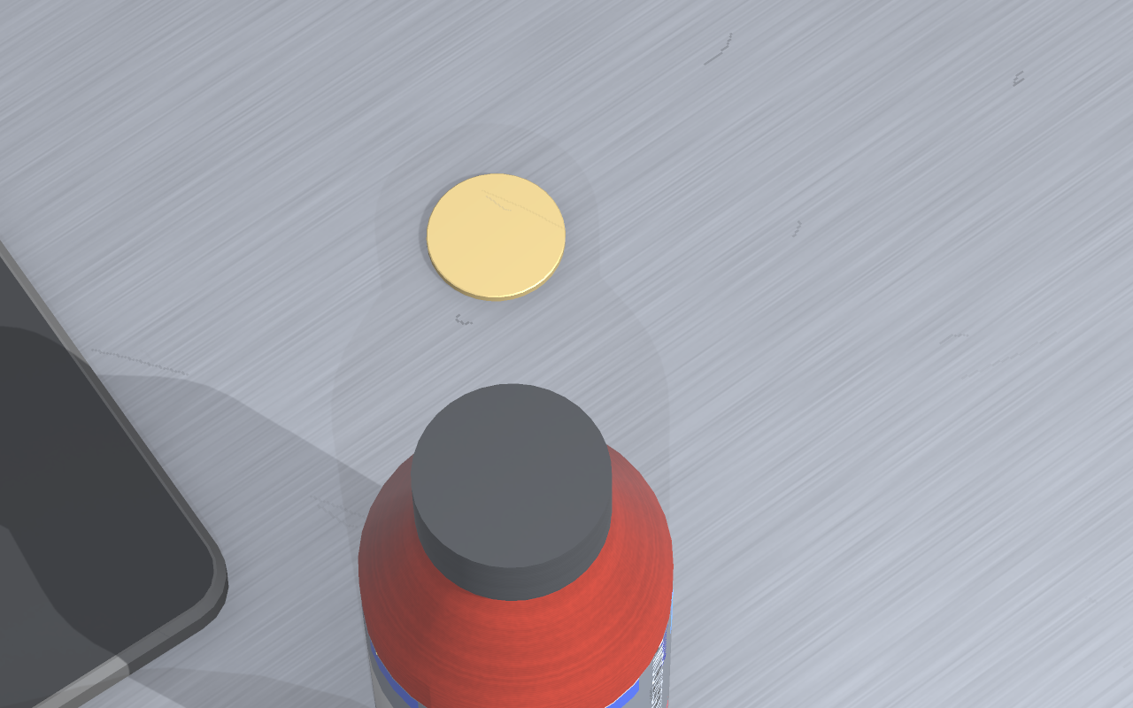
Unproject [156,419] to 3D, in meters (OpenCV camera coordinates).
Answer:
(-0.073, 0.012, 0.753)

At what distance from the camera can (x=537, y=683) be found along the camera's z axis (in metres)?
0.645

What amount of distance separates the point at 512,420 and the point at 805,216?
15.1 cm

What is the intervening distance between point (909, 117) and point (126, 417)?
15.5 centimetres

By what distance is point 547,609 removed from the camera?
2.090 feet

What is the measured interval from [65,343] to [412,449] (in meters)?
0.064

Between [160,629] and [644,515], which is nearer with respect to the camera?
[644,515]

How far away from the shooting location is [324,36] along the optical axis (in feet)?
2.580

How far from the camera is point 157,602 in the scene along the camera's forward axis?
28.70 inches

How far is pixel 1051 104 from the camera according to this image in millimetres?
779

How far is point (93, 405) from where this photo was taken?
745mm

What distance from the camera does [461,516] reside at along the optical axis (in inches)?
24.62

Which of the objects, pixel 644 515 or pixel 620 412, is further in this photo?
pixel 620 412

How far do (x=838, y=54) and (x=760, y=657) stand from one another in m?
0.121

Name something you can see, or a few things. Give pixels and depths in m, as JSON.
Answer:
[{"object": "bottle", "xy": [517, 565], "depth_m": 0.622}]

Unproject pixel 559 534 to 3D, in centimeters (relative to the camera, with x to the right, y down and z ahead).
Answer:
(-0.1, 2.7, 62.4)

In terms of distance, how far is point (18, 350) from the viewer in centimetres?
75.0
